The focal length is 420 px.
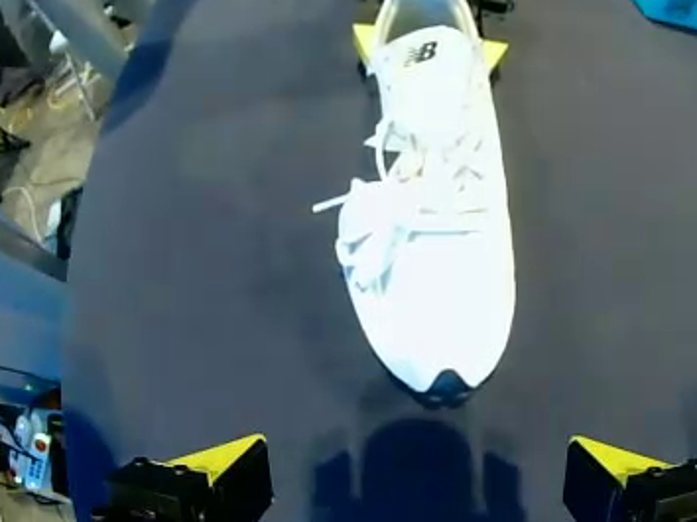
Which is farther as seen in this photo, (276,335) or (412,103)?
(276,335)

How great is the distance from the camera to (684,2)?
29.9cm

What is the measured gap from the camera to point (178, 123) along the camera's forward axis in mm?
368

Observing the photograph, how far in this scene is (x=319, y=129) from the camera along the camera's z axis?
1.093 feet

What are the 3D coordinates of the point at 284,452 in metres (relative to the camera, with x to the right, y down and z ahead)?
(-0.046, 0.123, 0.250)

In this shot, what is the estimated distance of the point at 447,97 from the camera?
8.24 inches

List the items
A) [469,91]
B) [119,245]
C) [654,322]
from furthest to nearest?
[119,245]
[654,322]
[469,91]

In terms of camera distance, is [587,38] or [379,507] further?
[587,38]

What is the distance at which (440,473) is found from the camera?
9.03 inches

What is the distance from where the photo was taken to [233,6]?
431mm

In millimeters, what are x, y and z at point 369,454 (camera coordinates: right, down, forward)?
(10, 121, 241)

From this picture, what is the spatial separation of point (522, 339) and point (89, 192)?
16.39 inches

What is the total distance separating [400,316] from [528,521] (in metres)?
0.161

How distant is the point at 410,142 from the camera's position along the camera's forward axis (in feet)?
0.707

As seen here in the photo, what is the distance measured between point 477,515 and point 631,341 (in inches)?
6.28

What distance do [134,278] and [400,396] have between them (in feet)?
0.765

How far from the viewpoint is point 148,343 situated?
0.292 meters
